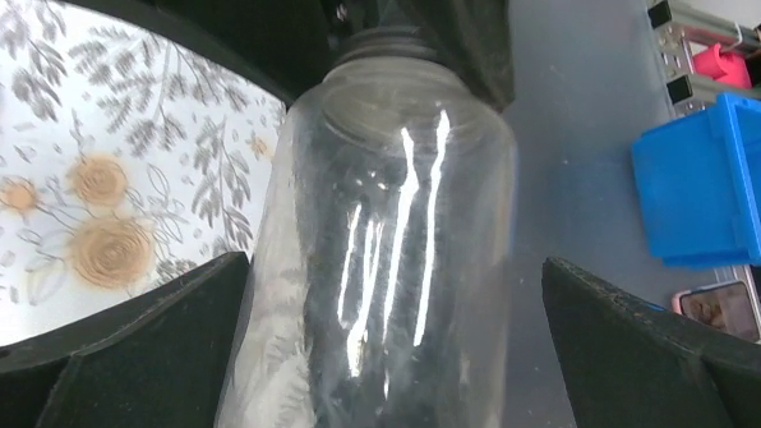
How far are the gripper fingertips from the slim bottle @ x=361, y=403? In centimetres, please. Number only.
5.6

